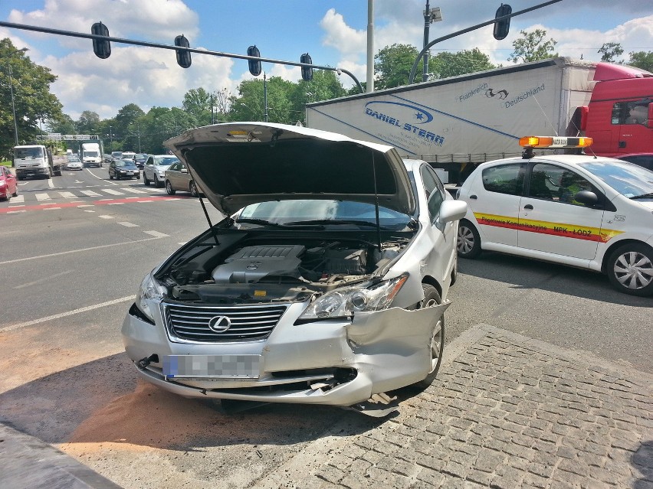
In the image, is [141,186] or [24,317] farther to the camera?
[141,186]

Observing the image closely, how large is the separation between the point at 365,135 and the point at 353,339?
53.2ft

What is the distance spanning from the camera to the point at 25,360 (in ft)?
14.0

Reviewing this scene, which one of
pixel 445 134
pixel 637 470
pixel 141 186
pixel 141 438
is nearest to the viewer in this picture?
pixel 637 470

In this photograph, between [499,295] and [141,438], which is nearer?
[141,438]

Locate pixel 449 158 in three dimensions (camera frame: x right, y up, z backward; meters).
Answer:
(3.97, 2.77, -15.25)

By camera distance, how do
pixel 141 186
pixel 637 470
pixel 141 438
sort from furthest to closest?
pixel 141 186 → pixel 141 438 → pixel 637 470

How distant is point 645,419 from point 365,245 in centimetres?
220

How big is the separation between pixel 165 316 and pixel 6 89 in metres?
63.3

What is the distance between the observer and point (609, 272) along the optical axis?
5719 millimetres

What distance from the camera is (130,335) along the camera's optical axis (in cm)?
320

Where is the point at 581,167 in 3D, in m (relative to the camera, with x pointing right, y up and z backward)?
(3.31, 1.00, -6.13)

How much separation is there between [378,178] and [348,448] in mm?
2150

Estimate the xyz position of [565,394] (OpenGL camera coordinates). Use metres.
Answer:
(1.66, -1.05, -3.29)

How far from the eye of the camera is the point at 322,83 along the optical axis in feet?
247

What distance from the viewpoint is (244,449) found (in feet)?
9.18

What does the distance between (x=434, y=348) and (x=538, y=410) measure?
2.53 ft

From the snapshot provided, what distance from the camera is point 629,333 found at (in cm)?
445

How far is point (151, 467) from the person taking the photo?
267cm

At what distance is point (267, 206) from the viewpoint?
15.8 ft

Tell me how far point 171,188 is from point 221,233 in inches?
707

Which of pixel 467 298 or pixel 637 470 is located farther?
pixel 467 298

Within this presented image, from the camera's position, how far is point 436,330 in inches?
135
